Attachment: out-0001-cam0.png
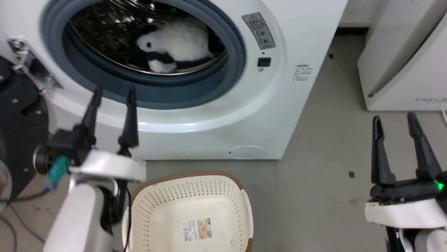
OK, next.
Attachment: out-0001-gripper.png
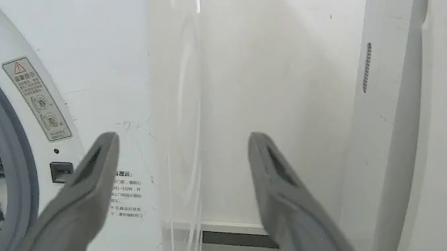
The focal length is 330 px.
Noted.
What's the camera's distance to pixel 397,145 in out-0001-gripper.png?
47.5 centimetres

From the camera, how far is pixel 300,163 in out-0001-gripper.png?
83.4 centimetres

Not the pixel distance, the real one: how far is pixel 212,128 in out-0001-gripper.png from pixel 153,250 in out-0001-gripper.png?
52.9 centimetres

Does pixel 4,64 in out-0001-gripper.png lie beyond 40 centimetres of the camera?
nope

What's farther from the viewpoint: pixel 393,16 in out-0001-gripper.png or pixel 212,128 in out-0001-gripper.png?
pixel 212,128 in out-0001-gripper.png

